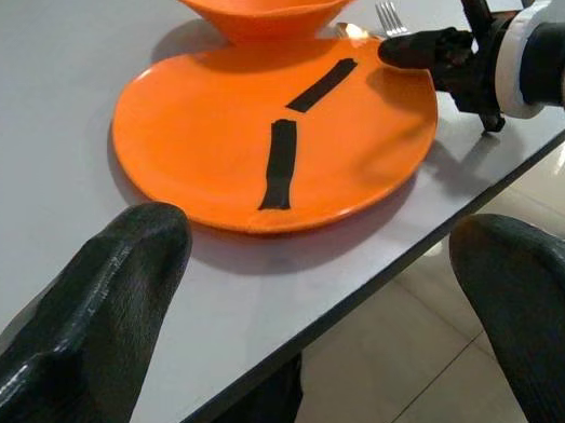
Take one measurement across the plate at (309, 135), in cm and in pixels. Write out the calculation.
Physical size ≈ 21.5 cm
Edge pixels: (114, 148), (435, 127)
Apparent size = sqrt((435 - 114)^2 + (148 - 127)^2) = 322 px
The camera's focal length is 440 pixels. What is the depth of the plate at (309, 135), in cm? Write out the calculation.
Distance = focal length * physical size / apparent size = 440 * 21.5 / 322 = 29.4 cm
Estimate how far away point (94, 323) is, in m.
0.061
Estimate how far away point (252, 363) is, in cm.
19.4
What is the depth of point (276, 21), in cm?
37.3
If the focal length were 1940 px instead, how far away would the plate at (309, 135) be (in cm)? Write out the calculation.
Distance = focal length * physical size / apparent size = 1940 * 21.5 / 322 = 129.5 cm
